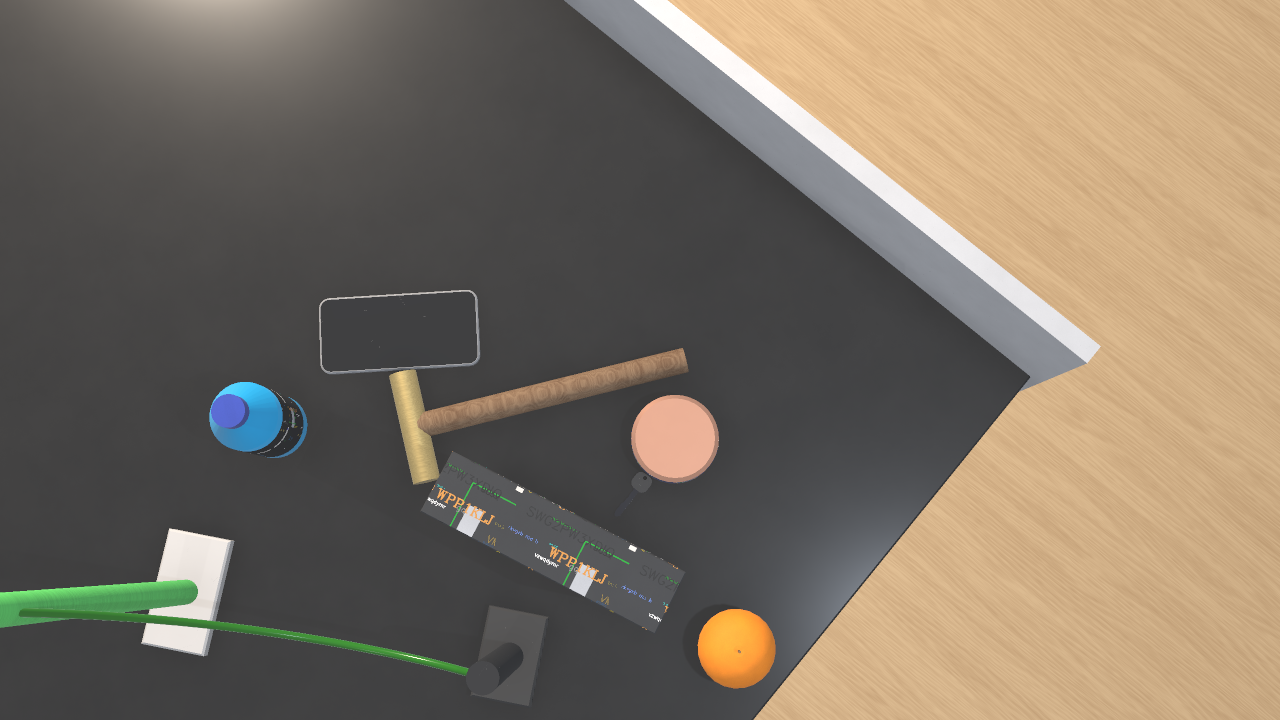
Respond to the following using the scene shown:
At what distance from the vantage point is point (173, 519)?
130.0 centimetres

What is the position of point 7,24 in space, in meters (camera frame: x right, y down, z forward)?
(-0.659, -0.349, 1.373)

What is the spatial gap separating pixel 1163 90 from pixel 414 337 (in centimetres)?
146.4

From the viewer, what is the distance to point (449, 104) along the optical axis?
1359 mm

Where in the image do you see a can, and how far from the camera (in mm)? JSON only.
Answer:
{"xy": [674, 439], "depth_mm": 1274}

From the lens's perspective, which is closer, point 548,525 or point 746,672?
point 548,525

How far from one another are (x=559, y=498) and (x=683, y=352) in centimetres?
18.9

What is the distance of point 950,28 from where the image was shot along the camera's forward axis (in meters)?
2.207

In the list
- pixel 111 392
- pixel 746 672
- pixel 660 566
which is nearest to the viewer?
pixel 660 566

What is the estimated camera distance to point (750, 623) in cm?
122.7

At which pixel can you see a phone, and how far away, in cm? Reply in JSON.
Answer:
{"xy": [399, 332], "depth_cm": 131.7}

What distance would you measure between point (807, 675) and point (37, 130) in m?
1.343

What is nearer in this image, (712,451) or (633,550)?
(633,550)

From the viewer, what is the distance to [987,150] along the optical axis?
2177mm

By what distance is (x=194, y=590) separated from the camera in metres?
1.266

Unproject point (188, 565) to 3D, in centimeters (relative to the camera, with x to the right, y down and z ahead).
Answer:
(-43.8, 19.9, 127.9)

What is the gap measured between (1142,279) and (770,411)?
1096 mm

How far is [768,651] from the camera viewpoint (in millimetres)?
1224

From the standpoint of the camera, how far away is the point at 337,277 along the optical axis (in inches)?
52.51
